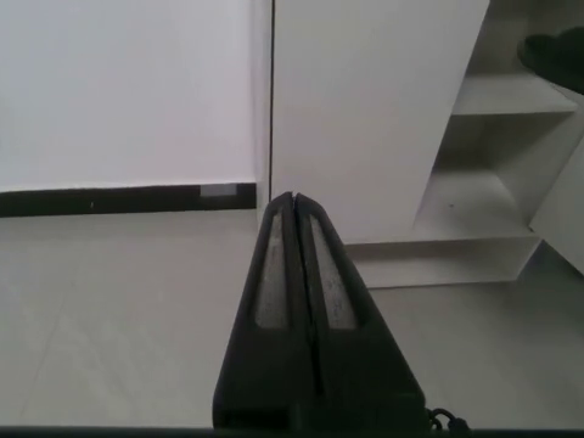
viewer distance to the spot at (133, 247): 690mm.
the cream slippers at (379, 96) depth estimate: No cream slippers in this image.
